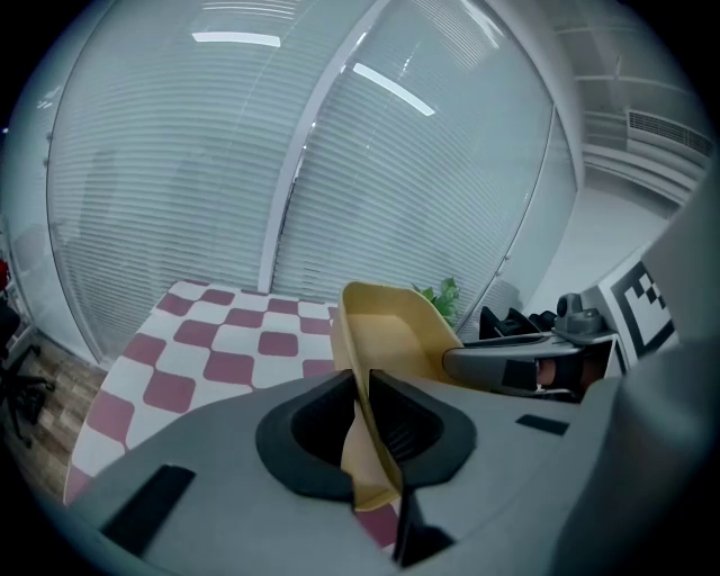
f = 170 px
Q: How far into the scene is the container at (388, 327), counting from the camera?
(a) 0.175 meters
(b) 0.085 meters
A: a
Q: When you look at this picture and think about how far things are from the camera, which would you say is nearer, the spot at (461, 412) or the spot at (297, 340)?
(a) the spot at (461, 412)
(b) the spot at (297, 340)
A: a
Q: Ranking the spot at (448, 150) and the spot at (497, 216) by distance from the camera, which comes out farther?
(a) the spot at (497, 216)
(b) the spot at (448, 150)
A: a
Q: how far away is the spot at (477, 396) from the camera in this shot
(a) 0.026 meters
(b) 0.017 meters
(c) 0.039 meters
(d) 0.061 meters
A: d
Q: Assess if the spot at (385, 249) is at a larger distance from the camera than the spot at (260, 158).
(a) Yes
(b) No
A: a
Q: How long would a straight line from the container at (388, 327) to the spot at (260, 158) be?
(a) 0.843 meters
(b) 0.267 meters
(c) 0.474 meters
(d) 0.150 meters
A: c
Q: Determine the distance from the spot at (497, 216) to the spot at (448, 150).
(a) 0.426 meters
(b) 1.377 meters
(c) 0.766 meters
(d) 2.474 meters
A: a
